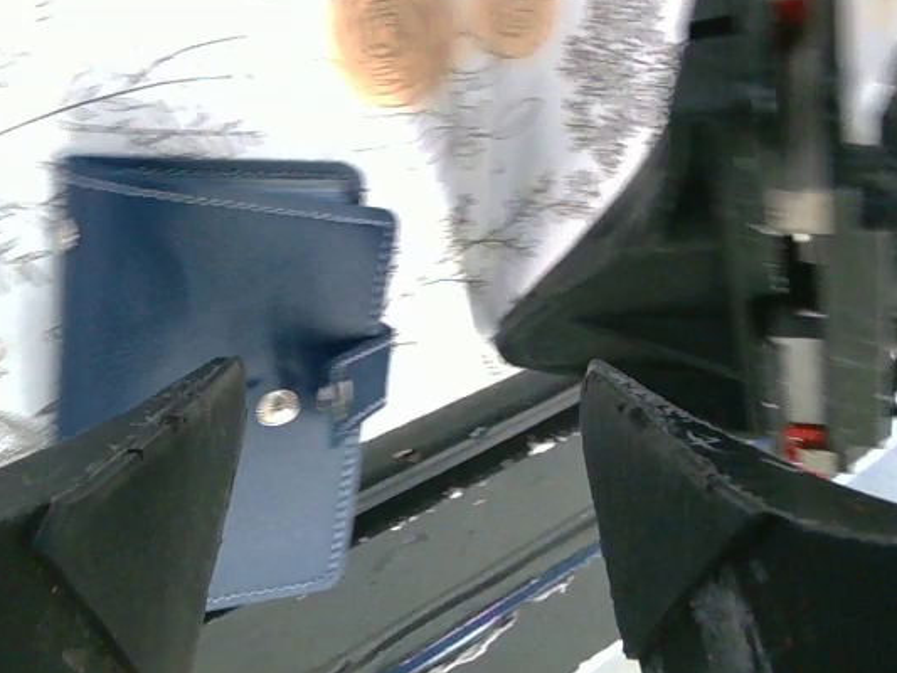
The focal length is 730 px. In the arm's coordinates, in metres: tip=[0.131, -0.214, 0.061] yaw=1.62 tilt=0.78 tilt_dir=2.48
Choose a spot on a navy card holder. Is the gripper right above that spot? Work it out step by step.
Navy card holder: at (231, 249)
Where the gripper would land: (320, 315)
Error right in the image ≈ -0.019 m
Error up in the image ≈ 0.019 m
Image right, in the arm's axes = (cos(yaw), sin(yaw)) = (cos(1.62), sin(1.62)) = (-0.049, 0.999)
Image up, in the arm's axes = (-sin(yaw), cos(yaw)) = (-0.999, -0.049)
Move = error right × image right + error up × image up = -0.019 × (-0.049, 0.999) + 0.019 × (-0.999, -0.049) = (-0.018, -0.020) m
Target = tip + move = (0.131, -0.214) + (-0.018, -0.020) = (0.113, -0.234) m
Distance to move = √((-0.018)² + (-0.020)²) = 0.027 m
Lined up (within 0.02 m)? 0.027 ≥ 0.02, so no
